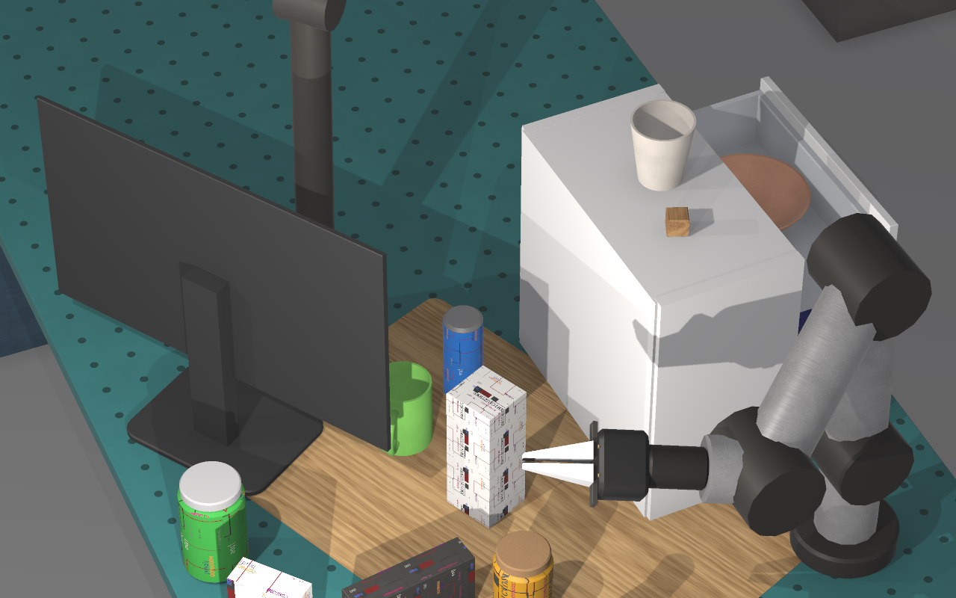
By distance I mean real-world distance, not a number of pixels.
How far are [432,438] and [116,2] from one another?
1.061 metres

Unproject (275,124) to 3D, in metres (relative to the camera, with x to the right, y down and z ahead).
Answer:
(-0.295, -0.255, 4.741)

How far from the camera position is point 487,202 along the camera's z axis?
4612 millimetres

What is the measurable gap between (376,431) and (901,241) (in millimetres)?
1920

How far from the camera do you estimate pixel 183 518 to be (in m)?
4.013

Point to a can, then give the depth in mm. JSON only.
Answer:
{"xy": [461, 344], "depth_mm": 4236}

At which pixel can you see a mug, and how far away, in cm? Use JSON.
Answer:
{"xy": [410, 408], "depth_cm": 418.2}

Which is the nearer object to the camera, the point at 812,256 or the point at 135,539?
the point at 812,256

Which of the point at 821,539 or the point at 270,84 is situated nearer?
the point at 821,539

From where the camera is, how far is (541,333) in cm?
430.6

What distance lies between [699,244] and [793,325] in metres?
0.164

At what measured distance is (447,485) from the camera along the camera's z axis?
4.156 meters

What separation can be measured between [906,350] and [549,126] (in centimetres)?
157.0

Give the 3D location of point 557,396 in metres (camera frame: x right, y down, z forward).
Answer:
(0.106, 0.130, 4.321)

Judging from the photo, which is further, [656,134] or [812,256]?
[656,134]

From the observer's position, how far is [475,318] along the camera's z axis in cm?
423.7

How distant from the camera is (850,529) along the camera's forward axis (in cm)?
405.6

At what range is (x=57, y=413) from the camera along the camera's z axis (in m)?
5.438

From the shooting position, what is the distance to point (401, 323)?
442.6 cm
